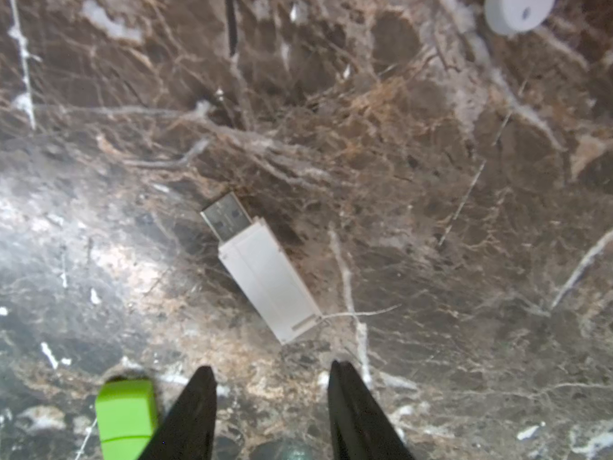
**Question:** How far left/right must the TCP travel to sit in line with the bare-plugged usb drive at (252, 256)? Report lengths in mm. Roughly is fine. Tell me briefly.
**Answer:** About 7mm left, I think.

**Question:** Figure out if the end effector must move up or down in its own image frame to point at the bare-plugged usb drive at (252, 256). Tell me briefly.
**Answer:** In the picture, up.

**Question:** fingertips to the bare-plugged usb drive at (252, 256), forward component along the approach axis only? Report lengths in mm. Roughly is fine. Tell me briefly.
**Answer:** About 18mm.

